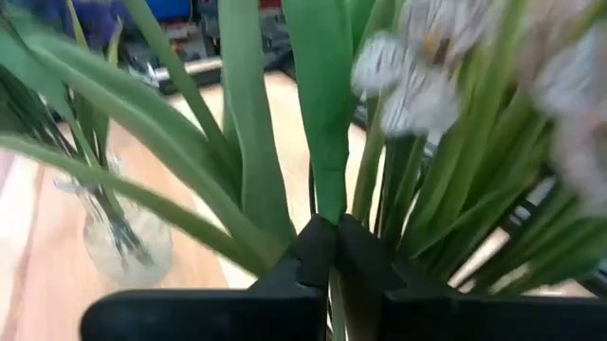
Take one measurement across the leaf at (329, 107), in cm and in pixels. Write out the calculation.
True size: about 1.9 cm
Endpoints: (302, 113), (356, 103)
Size in pixels = sqrt((356 - 302)^2 + (113 - 103)^2) = 55 px
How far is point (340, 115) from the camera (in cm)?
10.3
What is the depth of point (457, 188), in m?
0.105
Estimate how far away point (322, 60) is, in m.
0.098
